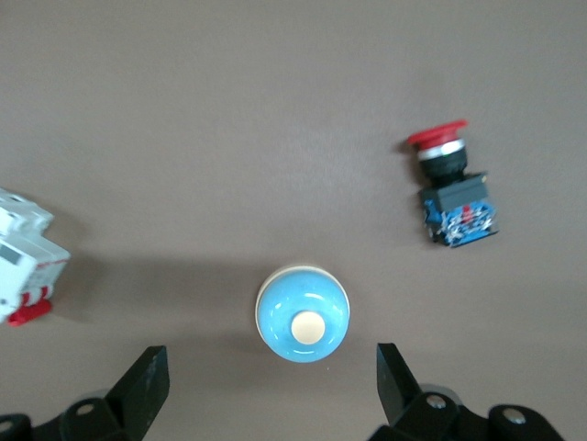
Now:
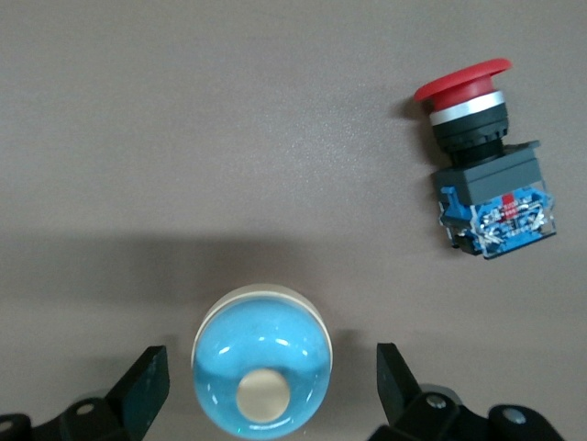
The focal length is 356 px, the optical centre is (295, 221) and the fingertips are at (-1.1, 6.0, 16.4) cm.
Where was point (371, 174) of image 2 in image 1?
[377, 190]
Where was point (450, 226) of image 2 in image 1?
[431, 227]
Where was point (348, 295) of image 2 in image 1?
[360, 272]
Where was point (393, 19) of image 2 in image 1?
[394, 87]
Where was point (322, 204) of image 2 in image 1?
[344, 210]
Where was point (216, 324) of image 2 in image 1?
[273, 288]
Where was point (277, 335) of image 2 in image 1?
[315, 292]
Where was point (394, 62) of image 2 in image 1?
[395, 115]
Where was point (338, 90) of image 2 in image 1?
[357, 133]
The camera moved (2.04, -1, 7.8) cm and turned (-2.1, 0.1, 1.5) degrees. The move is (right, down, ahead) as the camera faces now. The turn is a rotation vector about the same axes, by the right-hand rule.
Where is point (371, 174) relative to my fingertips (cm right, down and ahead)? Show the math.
In image 1: (377, 190)
Lens distortion: small
With the camera's turn undone = (377, 190) rotated by (2.1, -0.1, -1.5) degrees = (376, 175)
Parallax in x = 376 − 371 = 5 px, too small to triangulate
Depth by eye ≈ 16.6 cm
Right of the camera = (x − centre x) × depth / focal length = (371 − 295) × 16.6 / 356 = 3.5 cm
Down from the camera = (y − centre y) × depth / focal length = (174 − 221) × 16.6 / 356 = -2.2 cm
Offset = (right, down, depth) − fingertips = (3.5, -2.2, 16.6) − (-1.1, 6.0, 16.4) = (4.6, -8.2, 0.2) cm
Between the fingers? no
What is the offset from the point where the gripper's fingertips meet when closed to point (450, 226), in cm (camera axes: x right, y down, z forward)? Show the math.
In image 1: (431, 227)
Lens distortion: small
With the camera's turn undone = (431, 227) rotated by (2.1, -0.1, -1.5) degrees = (430, 210)
Parallax in x = 430 − 450 = -20 px
Pixels from centre = 430 − 295 = 135 px
Depth = (focal length × move right − pixels from centre × move ahead) / parallax = (356 × 2.04 − 135 × 7.8) / (-20) = (726.24 − 1053) / (-20) = -326.76 / (-20) = 16.3 cm
Right of the camera = (x − centre x) × depth / focal length = (450 − 295) × 16.3 / 356 = 7.1 cm
Down from the camera = (y − centre y) × depth / focal length = (226 − 221) × 16.3 / 356 = 0.2 cm
Offset = (right, down, depth) − fingertips = (7.1, 0.2, 16.3) − (-1.1, 6.0, 16.4) = (8.2, -5.8, -0.1) cm
Between the fingers? no
